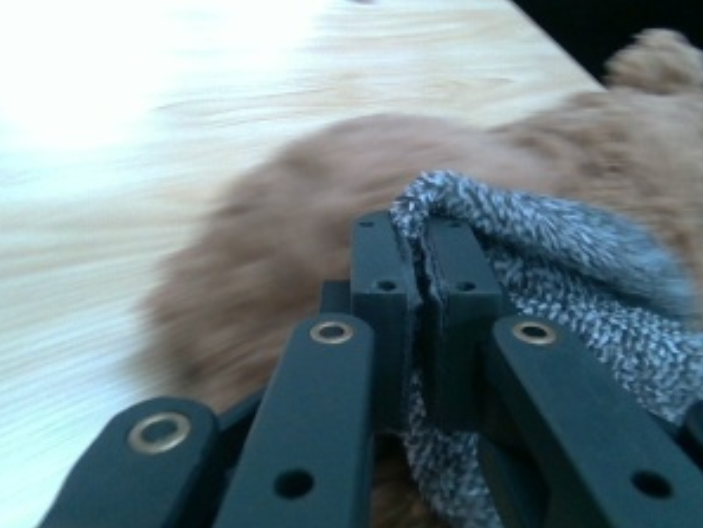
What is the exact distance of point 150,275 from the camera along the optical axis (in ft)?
0.684

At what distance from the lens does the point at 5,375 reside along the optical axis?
16.8 cm

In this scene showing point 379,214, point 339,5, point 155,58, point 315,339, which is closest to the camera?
point 315,339

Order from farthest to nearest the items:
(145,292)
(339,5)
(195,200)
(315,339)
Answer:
(339,5) > (195,200) > (145,292) > (315,339)

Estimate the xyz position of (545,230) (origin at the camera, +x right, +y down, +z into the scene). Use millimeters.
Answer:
(46, -8, 119)

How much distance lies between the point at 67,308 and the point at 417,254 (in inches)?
5.62

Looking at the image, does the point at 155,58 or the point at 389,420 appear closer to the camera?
the point at 389,420

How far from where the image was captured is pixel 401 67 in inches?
15.47

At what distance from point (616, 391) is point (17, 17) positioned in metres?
0.320

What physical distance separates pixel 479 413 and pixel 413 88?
1.092 feet

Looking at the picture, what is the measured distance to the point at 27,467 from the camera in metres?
0.155

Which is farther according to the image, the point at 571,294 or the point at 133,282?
the point at 133,282

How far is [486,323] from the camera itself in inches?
3.34

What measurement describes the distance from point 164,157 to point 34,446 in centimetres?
13.8

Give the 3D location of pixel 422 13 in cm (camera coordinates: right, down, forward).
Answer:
(6.6, -23.4, 47.4)

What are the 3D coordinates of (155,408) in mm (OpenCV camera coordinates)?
(-25, 18, 66)

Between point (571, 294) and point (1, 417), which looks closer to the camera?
point (571, 294)

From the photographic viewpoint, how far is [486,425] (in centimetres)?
8.1

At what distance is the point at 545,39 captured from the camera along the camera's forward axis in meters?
0.569

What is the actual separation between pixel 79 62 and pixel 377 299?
0.252 meters

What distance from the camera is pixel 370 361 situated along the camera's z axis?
2.83 inches

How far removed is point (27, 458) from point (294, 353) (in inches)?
5.14

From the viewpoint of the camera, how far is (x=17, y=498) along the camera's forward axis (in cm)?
15.0
